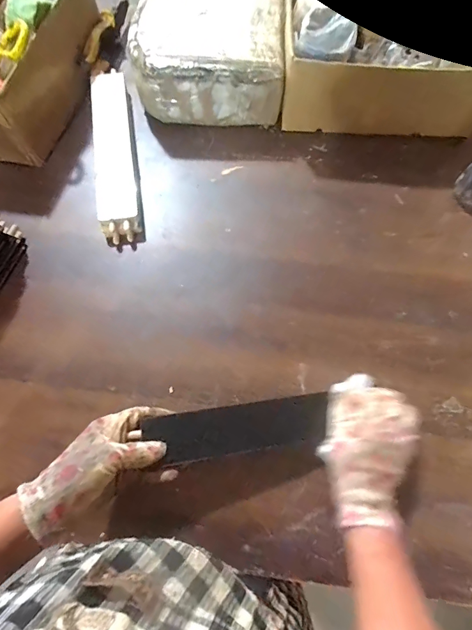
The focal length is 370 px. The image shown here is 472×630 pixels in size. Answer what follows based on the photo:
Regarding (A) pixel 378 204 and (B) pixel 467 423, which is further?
(A) pixel 378 204

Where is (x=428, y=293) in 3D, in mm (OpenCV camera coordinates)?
(265, -30, 512)

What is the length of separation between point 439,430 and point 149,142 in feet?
1.902

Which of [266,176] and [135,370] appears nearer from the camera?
[135,370]

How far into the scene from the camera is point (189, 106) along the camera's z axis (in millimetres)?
560

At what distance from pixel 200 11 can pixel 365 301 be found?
19.72 inches

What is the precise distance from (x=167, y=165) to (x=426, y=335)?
44.8 centimetres

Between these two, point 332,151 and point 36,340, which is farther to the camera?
point 332,151

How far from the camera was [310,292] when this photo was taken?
52.4 cm

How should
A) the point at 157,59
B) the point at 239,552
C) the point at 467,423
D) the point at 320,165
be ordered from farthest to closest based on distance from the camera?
the point at 320,165 → the point at 157,59 → the point at 467,423 → the point at 239,552

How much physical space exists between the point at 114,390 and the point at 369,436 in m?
0.298

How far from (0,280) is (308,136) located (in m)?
0.507

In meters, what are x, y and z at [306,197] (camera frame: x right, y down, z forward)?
(0.108, -0.180, 0.565)

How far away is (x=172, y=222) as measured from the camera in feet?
1.759

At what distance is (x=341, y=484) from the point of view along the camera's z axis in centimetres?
38.5

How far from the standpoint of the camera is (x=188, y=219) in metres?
0.540

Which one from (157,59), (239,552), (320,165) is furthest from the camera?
(320,165)

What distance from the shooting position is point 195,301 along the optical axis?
0.508 metres

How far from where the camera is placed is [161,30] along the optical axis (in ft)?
1.762

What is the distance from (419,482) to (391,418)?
4.44 inches

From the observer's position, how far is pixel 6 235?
1.616 feet

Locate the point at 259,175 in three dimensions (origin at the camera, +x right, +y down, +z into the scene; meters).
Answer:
(0.037, -0.217, 0.573)

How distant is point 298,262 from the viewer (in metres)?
0.536
